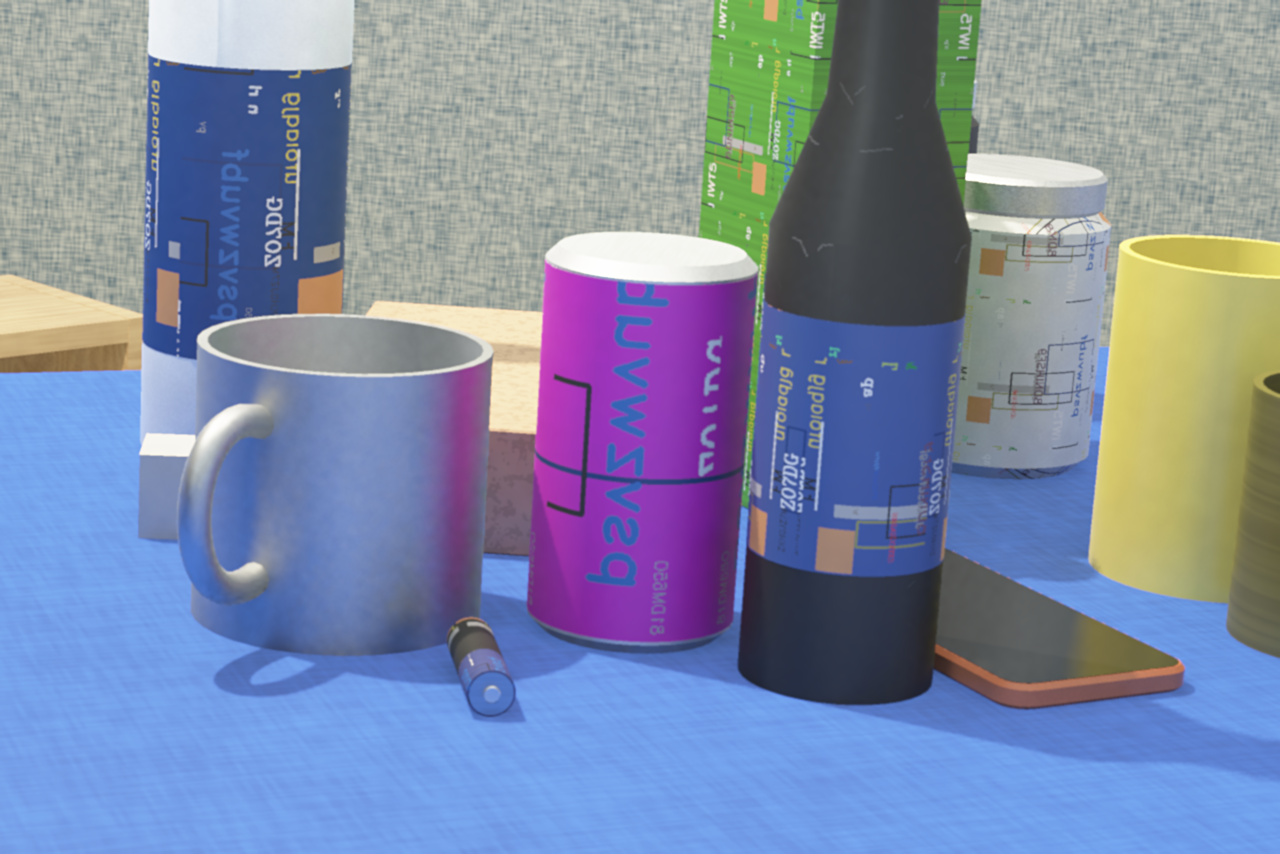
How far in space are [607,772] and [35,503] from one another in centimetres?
31.5

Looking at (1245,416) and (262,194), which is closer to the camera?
(1245,416)

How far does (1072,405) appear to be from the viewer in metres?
1.130

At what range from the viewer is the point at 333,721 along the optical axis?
0.808 meters

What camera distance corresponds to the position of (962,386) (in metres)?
1.122

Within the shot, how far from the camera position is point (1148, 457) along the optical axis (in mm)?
981

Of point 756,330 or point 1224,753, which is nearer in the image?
point 1224,753

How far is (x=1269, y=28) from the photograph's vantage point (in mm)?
3903

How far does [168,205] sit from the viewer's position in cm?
106.3

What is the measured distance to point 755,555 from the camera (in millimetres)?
858

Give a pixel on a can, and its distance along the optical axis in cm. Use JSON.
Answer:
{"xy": [640, 440], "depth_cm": 86.6}

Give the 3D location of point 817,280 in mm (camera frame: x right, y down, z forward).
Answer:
(51, -42, 825)

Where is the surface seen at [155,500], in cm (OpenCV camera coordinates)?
(-16.5, 2.5, 97.4)

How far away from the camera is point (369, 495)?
0.856 metres

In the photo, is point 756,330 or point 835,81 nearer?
point 835,81

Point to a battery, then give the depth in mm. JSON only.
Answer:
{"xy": [481, 667], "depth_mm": 820}

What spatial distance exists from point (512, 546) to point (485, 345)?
106mm

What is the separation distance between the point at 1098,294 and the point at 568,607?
0.336 metres

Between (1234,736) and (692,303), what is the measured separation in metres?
0.205
